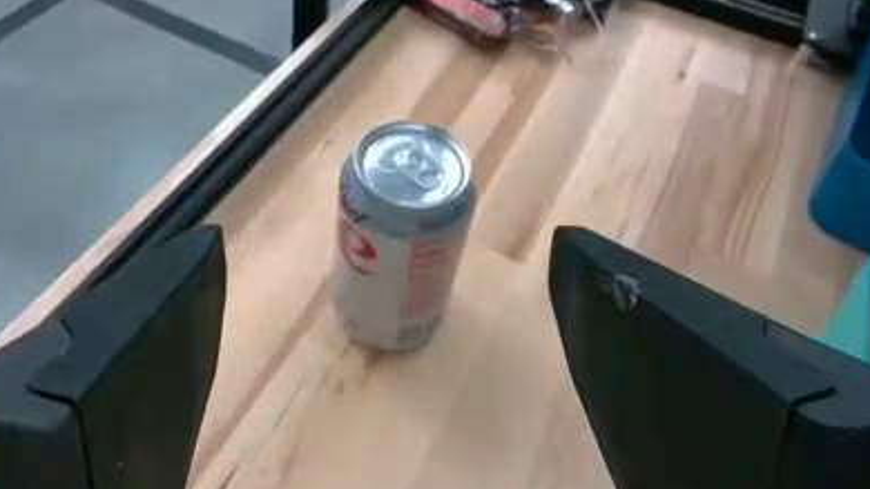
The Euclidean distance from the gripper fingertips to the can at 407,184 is 21.8 cm.
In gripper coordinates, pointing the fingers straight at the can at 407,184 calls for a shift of 2.3 cm to the right and 7.5 cm down.
